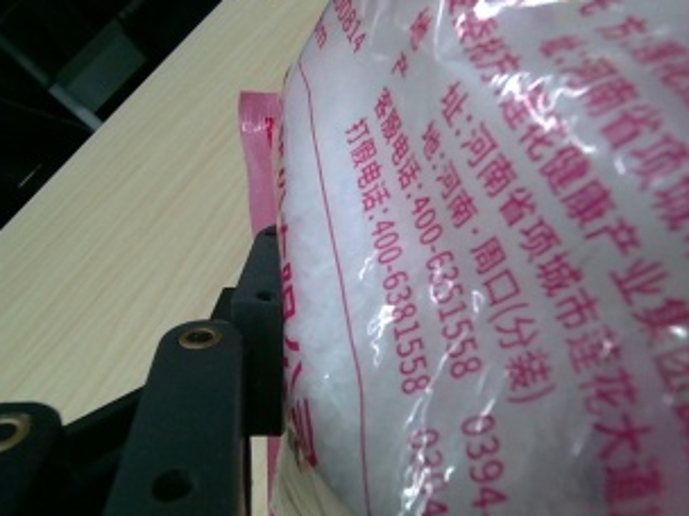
How much distance separates the camera from the point at <180, 345>? A rough figure will do. Say it as you would aloud. -> eight centimetres
How far does the packet seen at <567, 250> lie from the point of view of this shot? A rough figure will do. Say it as you would aloud. -> six centimetres
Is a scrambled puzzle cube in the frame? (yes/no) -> no
Which is the closer of the two, the point at <502, 161> or the point at <168, 293>? -> the point at <502, 161>
